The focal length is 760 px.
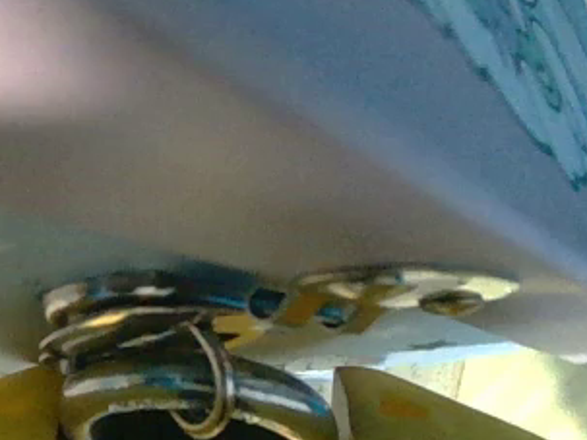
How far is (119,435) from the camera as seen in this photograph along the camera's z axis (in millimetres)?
78

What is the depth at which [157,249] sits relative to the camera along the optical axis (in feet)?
0.209

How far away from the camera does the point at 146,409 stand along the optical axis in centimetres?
7.8

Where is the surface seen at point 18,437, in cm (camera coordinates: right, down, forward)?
(-2.6, 2.1, 7.2)

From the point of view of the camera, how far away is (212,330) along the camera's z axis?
0.247ft

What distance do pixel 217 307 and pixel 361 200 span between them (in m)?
0.021

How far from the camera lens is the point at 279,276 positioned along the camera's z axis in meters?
0.072

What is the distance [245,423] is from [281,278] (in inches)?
0.71

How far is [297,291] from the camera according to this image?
0.249 ft

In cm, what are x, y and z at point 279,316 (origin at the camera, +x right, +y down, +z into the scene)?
(-0.2, 1.0, 8.0)

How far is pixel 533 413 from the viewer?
1.497 feet

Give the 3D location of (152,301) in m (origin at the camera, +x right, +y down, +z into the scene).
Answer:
(-0.013, 0.008, 0.071)

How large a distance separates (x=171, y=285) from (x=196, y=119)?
0.027 meters

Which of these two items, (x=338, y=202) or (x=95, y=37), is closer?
(x=95, y=37)

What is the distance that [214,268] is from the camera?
6.8 cm

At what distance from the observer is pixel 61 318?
0.240 ft

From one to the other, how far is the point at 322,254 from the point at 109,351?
24 mm
